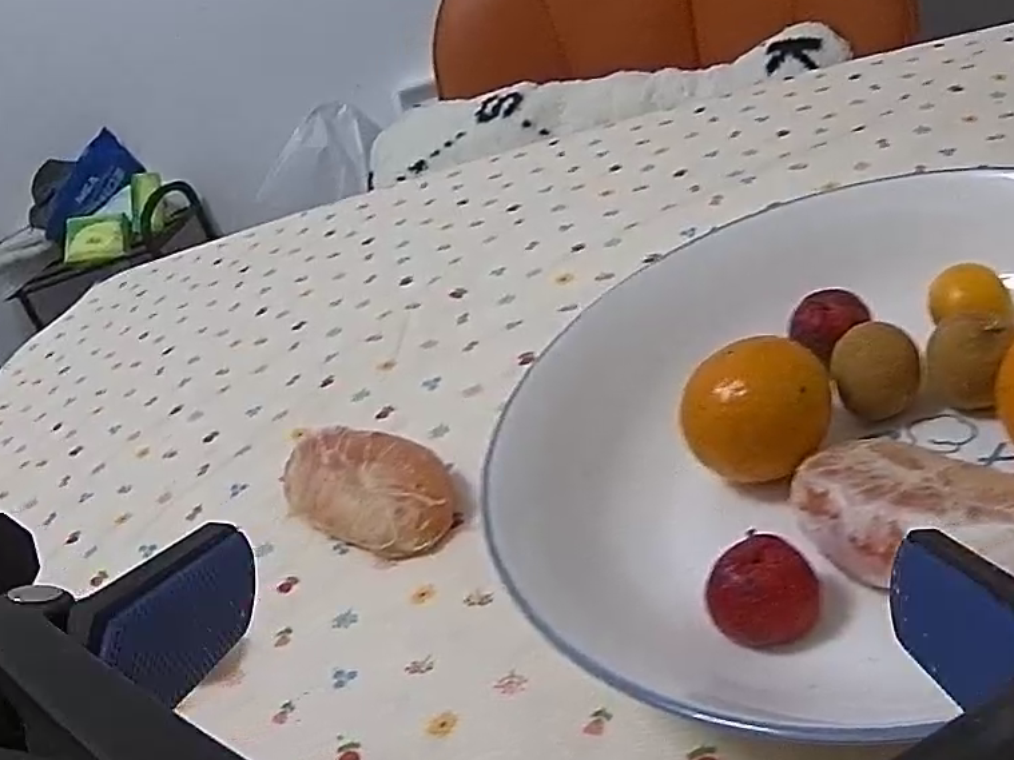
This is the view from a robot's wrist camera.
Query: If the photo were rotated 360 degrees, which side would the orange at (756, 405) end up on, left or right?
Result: right
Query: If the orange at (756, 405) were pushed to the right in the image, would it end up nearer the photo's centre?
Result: no
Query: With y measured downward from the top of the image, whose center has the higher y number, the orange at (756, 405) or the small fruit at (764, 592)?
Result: the small fruit
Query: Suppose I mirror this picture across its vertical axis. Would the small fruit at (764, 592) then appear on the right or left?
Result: left
